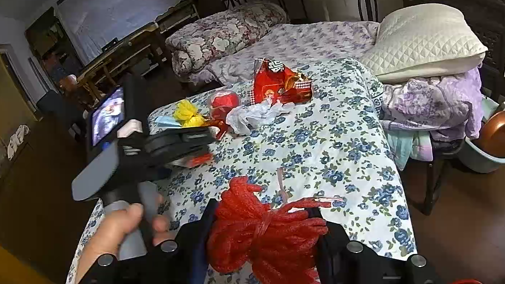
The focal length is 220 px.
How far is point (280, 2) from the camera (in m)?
1.440
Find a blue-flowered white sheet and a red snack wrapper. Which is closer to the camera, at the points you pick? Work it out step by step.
Blue-flowered white sheet: pixel (331, 149), depth ≈ 25.2 cm
Red snack wrapper: pixel (276, 82), depth ≈ 34.8 cm
Compare the depths: 25.2 < 34.8
Closer: blue-flowered white sheet
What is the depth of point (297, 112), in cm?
32.5
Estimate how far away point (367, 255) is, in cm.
7.1
